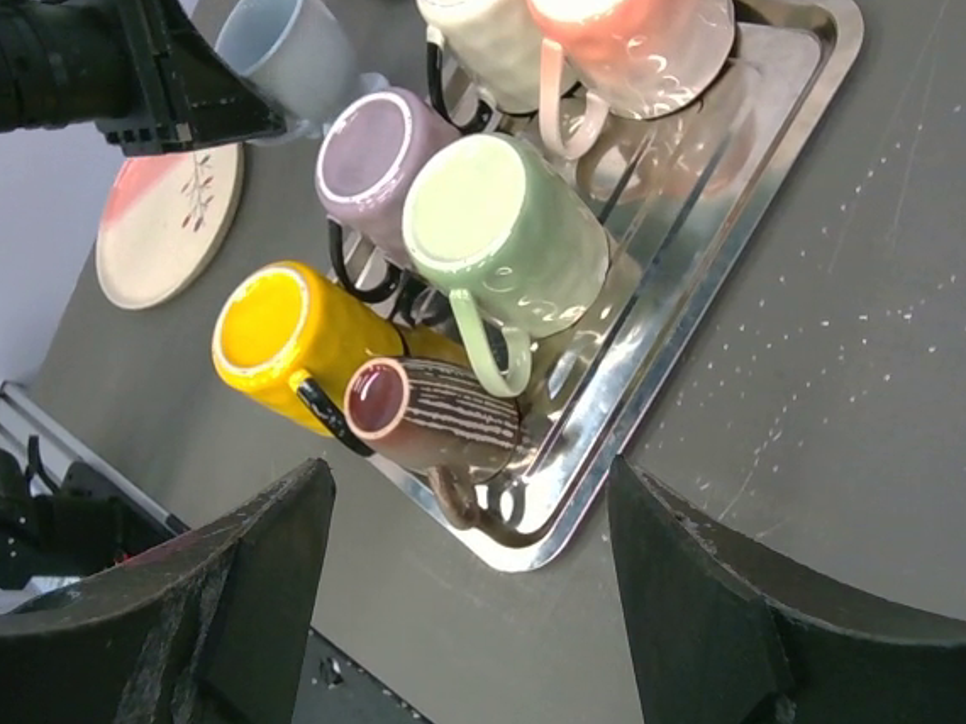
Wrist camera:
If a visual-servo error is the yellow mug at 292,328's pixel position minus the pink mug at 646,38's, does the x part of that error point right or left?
Left

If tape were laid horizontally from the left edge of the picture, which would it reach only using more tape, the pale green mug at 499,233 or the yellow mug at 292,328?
The pale green mug

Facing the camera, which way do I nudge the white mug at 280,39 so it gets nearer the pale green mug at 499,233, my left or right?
Left

